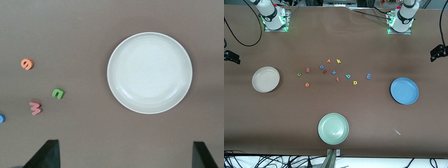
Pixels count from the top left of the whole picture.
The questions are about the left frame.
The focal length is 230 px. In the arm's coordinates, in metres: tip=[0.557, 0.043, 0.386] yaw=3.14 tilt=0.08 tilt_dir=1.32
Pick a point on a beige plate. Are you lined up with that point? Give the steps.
Beige plate: pixel (150, 73)
Spot straight below the gripper: (140, 57)
Error right in the image ≈ 0.024 m
Error up in the image ≈ -0.040 m
Image right, in the arm's axes = (cos(yaw), sin(yaw)) = (cos(3.14), sin(3.14)) = (-1.000, 0.002)
Image up, in the arm's axes = (-sin(yaw), cos(yaw)) = (-0.002, -1.000)
Move = error right × image right + error up × image up = 0.024 × (-1.000, 0.002) + (-0.040) × (-0.002, -1.000) = (-0.024, 0.040) m
New position = tip + move = (0.557, 0.043) + (-0.024, 0.040) = (0.533, 0.083) m
Distance to move = √((-0.024)² + 0.040²) = 0.047 m
Lined up (within 0.02 m)? 0.047 ≥ 0.02, so no
